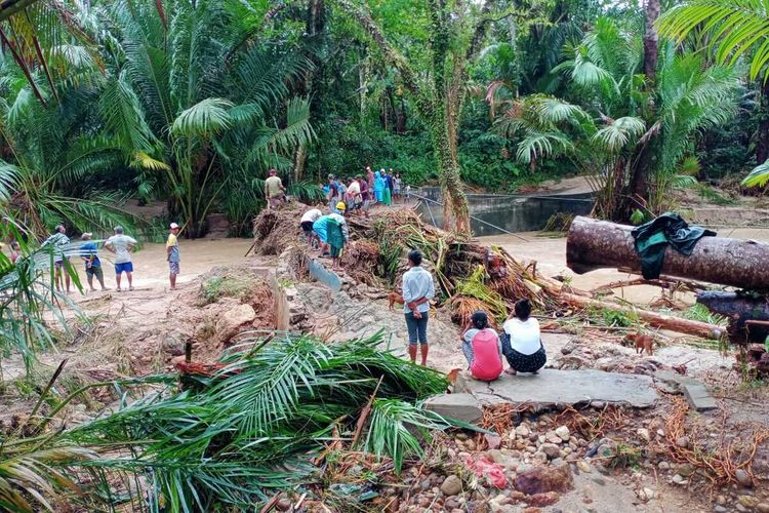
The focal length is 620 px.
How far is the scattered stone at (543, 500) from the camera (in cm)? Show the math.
Opposite edges: (526, 502), (559, 497)
Real size: about 20.5 cm
Size in the image = sqrt((559 - 526)^2 + (502 - 497)^2) = 33 px
Depth = focal length * real size / size in the image = 620 * 20.5 / 33 = 385.2 cm
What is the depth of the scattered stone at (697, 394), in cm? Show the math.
Opposite edges: (686, 382), (709, 410)
Real size: about 26.9 cm
Size in the image = sqrt((709 - 686)^2 + (410 - 382)^2) = 36 px
Depth = focal length * real size / size in the image = 620 * 26.9 / 36 = 463.3 cm
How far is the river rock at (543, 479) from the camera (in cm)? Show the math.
Opposite edges: (513, 481), (573, 477)
Real size: about 37.7 cm
Size in the image = sqrt((573 - 513)^2 + (481 - 477)^2) = 60 px
Depth = focal length * real size / size in the image = 620 * 37.7 / 60 = 389.6 cm
